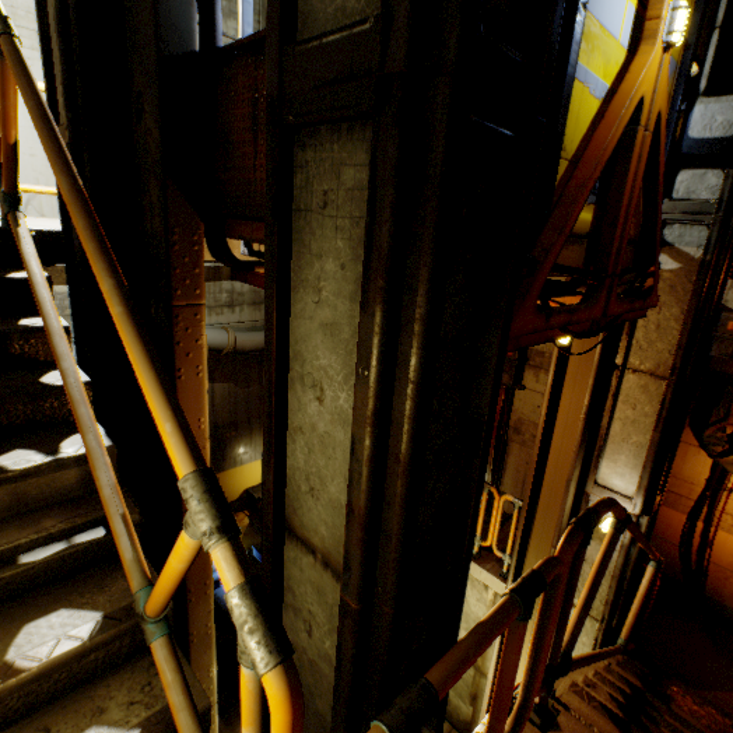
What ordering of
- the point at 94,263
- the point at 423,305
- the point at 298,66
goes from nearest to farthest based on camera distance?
the point at 423,305 → the point at 298,66 → the point at 94,263

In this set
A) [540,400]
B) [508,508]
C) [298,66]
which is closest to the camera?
[298,66]

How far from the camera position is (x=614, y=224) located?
8.44ft

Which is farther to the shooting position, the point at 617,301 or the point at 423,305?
the point at 617,301

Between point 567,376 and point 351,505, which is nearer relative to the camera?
point 351,505

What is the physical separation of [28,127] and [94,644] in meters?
9.08

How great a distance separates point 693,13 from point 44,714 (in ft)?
17.2

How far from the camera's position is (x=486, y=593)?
716 cm

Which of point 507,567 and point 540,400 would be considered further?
point 540,400

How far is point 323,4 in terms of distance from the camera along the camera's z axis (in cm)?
121

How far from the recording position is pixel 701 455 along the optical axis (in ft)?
20.5

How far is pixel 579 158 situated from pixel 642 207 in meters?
1.18

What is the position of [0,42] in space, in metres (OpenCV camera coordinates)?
(-1.72, -1.53, 2.21)

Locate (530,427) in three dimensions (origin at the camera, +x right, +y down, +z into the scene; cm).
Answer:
(309, 114, 821)

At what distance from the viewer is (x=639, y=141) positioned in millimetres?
2471

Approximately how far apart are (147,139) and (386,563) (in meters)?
3.09

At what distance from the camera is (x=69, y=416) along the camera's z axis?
2.65 m

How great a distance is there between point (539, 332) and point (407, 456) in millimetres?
1312

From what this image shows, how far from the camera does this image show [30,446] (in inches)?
93.5

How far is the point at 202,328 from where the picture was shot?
3423 millimetres

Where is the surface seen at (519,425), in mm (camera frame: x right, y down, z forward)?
(2934, 1133, 8385)

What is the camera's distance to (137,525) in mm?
2305

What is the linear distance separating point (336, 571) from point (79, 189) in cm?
172
